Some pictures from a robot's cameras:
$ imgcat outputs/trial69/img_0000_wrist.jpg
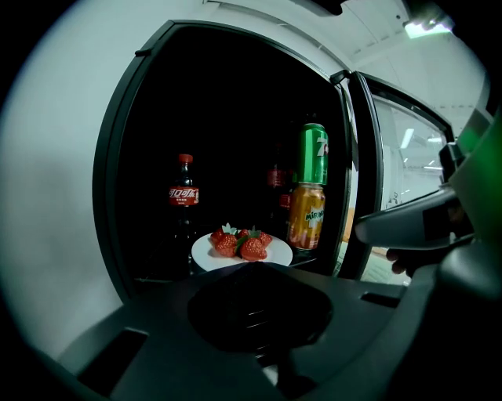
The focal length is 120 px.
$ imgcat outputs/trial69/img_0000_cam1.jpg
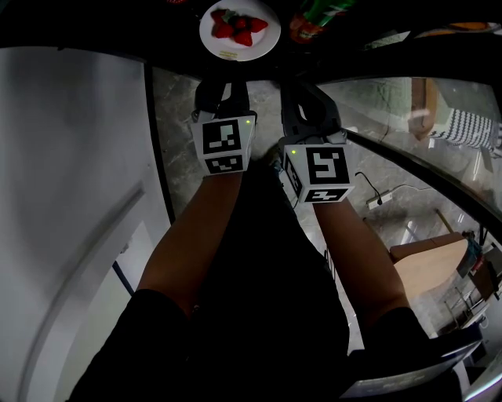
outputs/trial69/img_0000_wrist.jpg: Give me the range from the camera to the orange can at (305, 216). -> 0.197m
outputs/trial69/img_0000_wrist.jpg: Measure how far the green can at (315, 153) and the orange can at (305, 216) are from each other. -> 0.112m
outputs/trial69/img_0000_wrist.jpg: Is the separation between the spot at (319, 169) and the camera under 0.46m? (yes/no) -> yes
